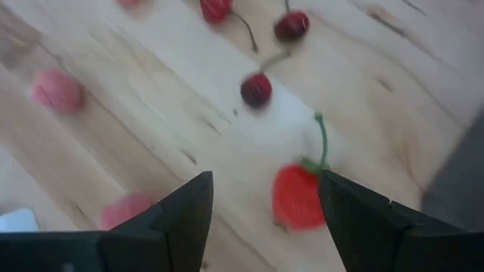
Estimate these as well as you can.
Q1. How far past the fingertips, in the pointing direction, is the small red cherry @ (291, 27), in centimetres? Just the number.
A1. 8.1

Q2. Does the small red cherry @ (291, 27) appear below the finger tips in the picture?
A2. no

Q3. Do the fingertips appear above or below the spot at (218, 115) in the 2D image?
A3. below

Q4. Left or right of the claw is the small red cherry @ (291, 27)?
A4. right

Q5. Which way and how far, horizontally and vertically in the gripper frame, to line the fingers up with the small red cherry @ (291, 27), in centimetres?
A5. right 2.1; up 6.7

